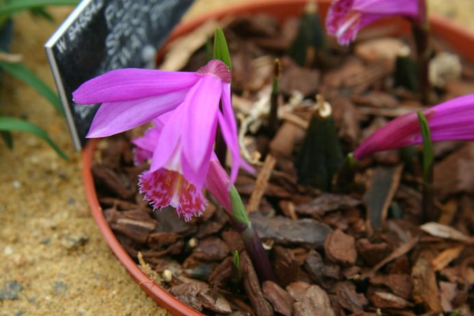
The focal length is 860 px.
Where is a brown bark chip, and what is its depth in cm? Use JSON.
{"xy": [425, 284], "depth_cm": 28.4}
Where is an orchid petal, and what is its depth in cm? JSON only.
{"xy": [131, 86], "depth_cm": 24.2}
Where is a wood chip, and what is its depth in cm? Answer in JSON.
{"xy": [381, 195], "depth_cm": 31.0}
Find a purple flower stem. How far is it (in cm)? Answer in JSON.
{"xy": [250, 238], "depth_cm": 26.5}
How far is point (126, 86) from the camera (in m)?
0.242
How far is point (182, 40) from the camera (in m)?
0.361
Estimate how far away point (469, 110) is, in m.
0.271
